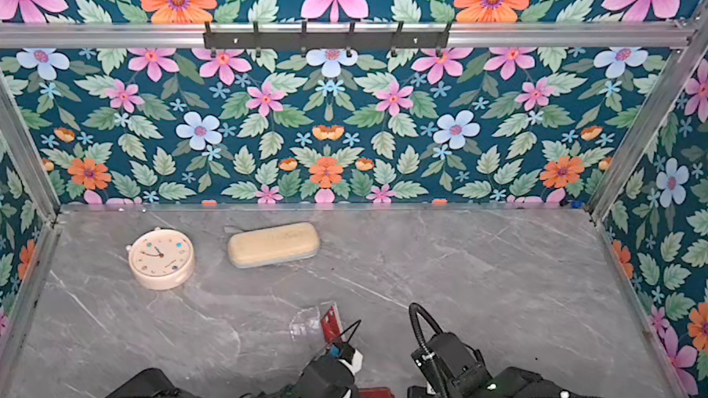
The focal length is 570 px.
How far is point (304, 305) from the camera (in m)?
1.051
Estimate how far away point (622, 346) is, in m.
1.016
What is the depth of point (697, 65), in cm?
97.0
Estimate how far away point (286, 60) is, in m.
1.005
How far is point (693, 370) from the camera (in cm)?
99.3
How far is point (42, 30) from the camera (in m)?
0.952
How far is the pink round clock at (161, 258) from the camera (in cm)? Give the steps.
Actual size: about 13.8 cm
Edges: (126, 258), (196, 258)
Size in pixels = 196 - 126 = 70 px
Distance from the camera = focal length * actual size / size in pixels = 570 * 13.8 / 70 = 112.4 cm
